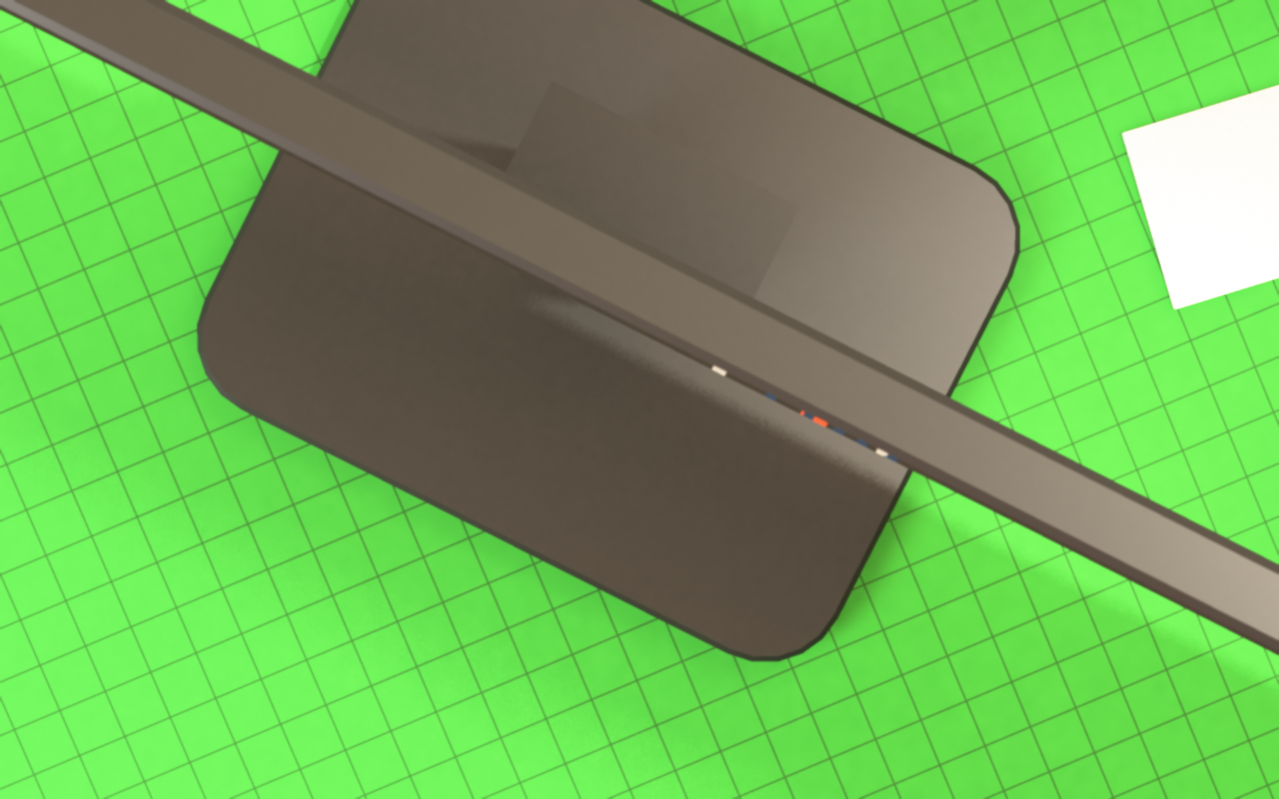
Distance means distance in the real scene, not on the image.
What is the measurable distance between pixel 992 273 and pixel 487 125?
6.40 inches

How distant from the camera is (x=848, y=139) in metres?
0.751

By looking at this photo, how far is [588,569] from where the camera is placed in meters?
0.755

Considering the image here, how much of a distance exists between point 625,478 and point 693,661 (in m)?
0.063

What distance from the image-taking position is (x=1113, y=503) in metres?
0.249

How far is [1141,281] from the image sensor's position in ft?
2.505

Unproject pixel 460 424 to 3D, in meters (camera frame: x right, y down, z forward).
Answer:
(-0.055, 0.008, 0.753)

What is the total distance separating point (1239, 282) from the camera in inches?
29.99

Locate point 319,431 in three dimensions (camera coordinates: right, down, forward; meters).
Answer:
(-0.099, 0.010, 0.753)

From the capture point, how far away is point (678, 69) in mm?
749

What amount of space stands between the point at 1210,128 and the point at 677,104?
0.167 meters

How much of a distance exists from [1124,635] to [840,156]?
0.176 m

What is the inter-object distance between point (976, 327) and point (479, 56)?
17.5 centimetres

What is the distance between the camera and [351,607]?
765mm

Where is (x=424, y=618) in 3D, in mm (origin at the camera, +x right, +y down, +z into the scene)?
(-68, 69, 766)

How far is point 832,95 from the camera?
75.2cm

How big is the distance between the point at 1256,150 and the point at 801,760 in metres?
0.238

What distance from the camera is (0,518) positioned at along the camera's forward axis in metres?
0.763
